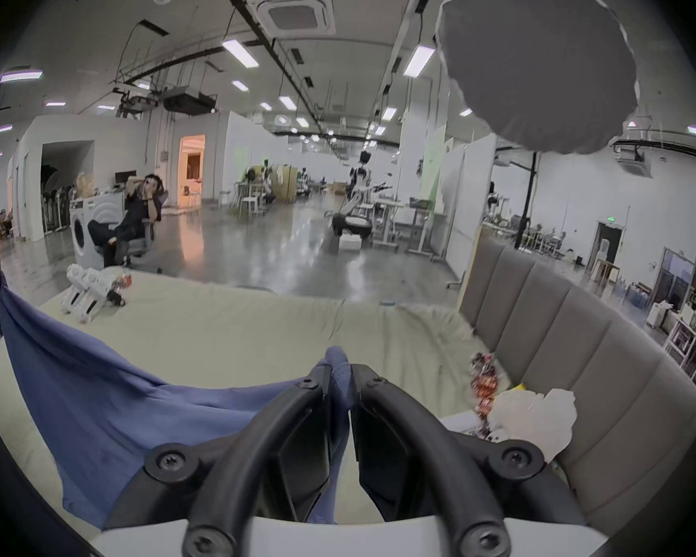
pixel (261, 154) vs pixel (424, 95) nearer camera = pixel (424, 95)
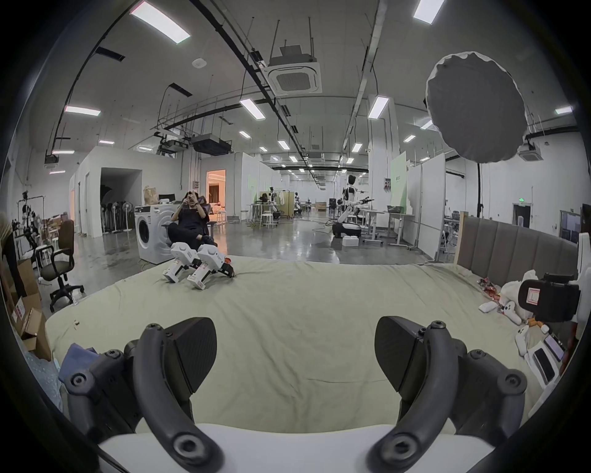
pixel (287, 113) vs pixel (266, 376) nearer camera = pixel (266, 376)
